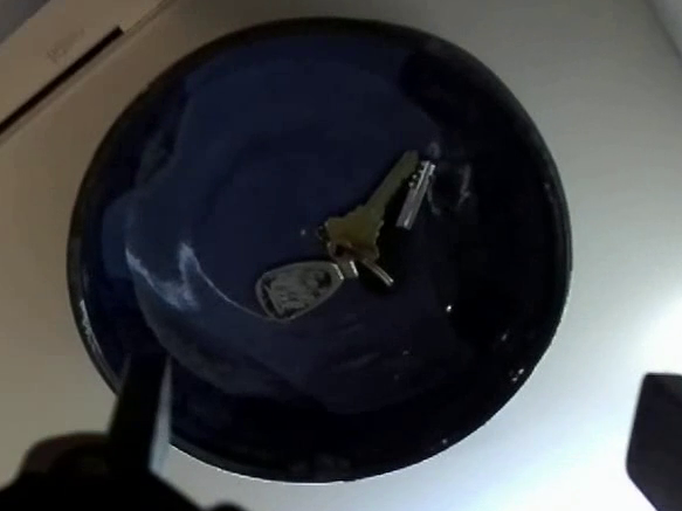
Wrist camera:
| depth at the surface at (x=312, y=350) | 38.8 cm. |
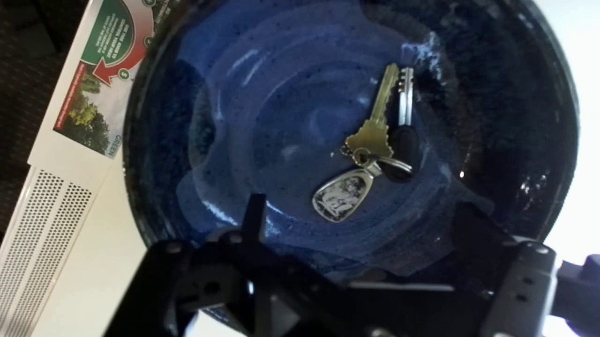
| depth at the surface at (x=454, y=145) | 18.4 cm. |
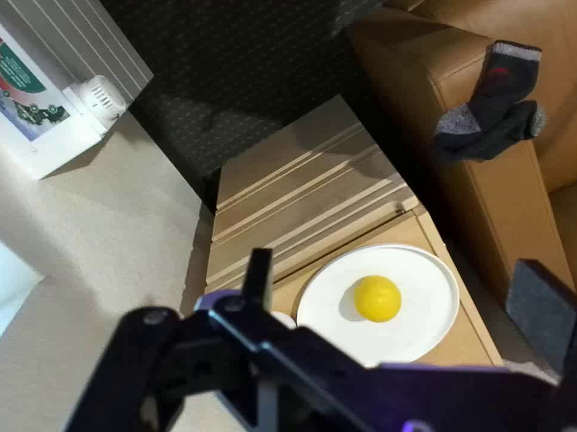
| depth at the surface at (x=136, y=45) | 115.0 cm. |
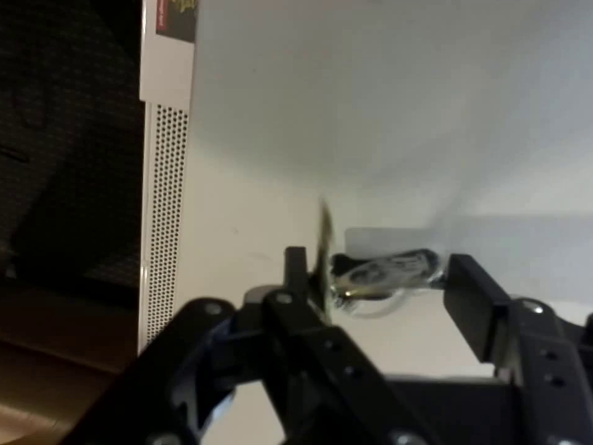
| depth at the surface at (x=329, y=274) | 18.4 cm. |
